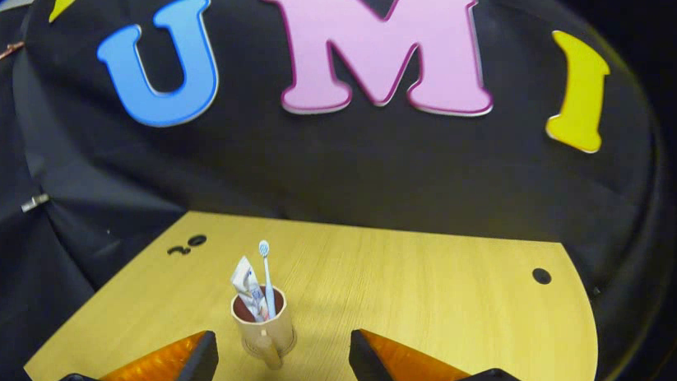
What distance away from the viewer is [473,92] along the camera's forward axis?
12.64 inches

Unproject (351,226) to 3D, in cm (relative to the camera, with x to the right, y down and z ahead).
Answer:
(2.9, 8.5, 55.4)

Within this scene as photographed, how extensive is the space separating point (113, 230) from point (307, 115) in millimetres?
641

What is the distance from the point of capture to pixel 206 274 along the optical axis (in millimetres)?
428

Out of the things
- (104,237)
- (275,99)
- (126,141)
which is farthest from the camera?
(104,237)

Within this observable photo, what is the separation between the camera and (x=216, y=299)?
1.227ft

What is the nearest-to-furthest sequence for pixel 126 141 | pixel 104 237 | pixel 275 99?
pixel 275 99
pixel 126 141
pixel 104 237

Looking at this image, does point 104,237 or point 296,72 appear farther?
point 104,237

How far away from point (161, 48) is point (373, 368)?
50.0 cm

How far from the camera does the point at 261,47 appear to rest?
307 mm

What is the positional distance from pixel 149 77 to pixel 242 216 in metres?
0.41

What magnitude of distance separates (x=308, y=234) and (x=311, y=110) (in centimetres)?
29.0

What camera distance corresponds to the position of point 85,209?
47.4 cm

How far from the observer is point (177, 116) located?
385mm

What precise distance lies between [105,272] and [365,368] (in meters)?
0.80

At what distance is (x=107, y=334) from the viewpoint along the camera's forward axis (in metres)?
0.26

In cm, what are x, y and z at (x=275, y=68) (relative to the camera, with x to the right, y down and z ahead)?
(-7.6, -19.6, 32.9)

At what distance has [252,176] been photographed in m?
0.48

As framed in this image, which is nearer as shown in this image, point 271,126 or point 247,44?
point 247,44

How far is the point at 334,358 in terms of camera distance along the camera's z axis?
28.2cm

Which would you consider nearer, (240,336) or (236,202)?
(240,336)

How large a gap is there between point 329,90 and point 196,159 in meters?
0.30

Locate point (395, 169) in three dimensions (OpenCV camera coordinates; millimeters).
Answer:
(93, -40, 424)
